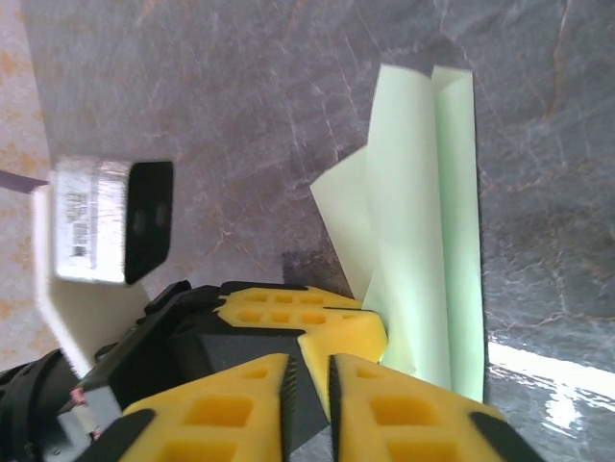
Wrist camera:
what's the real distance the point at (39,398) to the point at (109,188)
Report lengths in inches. About 3.4 in, straight-line.
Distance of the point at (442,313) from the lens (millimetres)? 129 mm.
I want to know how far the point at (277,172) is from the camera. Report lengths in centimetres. Looks like 18.6 cm.
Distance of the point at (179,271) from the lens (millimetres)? Depth: 288 mm.
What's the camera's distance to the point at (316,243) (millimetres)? That's 175 mm.
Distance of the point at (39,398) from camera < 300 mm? yes
